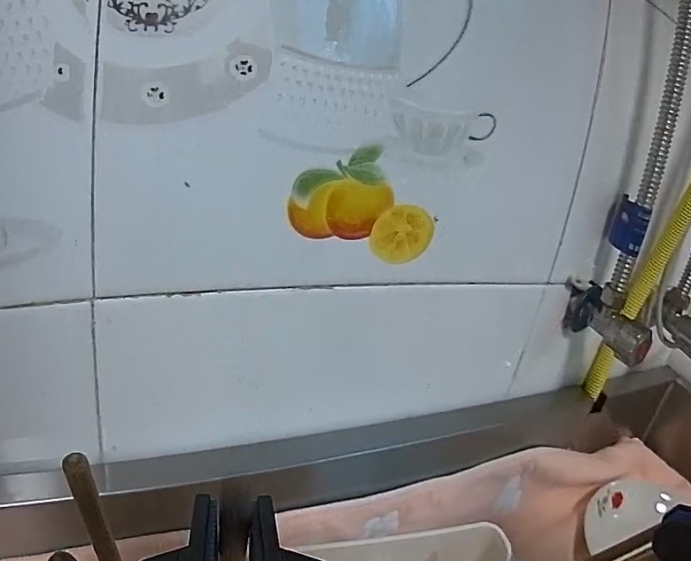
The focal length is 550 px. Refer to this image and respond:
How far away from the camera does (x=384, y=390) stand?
37.7cm

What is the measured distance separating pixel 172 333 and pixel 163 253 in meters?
0.047

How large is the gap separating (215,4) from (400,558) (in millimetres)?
286

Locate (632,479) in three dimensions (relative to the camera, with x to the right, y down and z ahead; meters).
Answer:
(0.325, 0.195, 0.512)

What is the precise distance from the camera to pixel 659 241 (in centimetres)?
44.1

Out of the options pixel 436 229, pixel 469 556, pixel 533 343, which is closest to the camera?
pixel 469 556

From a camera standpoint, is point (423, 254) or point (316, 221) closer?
point (316, 221)

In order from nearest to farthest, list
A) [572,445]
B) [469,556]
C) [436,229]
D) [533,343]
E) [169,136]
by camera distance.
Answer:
[169,136], [469,556], [436,229], [533,343], [572,445]

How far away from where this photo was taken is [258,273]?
29.0 centimetres

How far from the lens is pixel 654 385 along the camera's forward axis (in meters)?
0.563

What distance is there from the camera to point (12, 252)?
0.219m

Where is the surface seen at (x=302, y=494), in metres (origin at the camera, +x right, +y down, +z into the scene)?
(-0.026, 0.141, 0.342)

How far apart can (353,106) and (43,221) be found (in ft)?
0.534

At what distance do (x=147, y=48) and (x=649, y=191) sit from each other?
0.359 meters

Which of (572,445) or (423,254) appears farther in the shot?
(572,445)

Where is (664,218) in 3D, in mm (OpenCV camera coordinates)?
(303, -70, 450)

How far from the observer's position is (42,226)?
22.2 cm

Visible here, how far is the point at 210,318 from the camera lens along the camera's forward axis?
0.286 metres

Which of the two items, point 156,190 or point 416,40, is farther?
point 416,40

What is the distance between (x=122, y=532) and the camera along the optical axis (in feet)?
0.925

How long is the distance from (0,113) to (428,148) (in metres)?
0.223

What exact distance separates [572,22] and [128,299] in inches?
13.19

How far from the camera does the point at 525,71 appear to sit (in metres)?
0.320
